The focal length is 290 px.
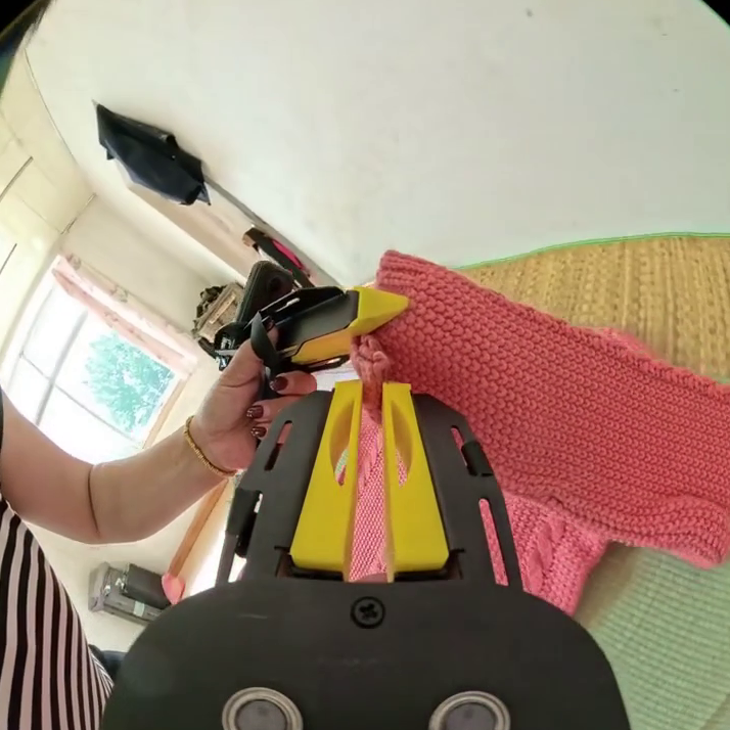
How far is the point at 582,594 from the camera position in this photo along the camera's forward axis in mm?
158

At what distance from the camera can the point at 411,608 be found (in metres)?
0.043

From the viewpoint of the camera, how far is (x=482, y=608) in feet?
0.135

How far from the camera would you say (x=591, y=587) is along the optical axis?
0.513ft

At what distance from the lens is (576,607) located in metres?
0.153

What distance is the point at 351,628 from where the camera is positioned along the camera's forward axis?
39 millimetres

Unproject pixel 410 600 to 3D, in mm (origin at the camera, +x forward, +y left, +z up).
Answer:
(44, -9, -46)

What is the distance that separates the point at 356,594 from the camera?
0.045 meters

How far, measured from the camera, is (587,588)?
0.521ft

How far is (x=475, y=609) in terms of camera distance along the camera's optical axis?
4.1cm
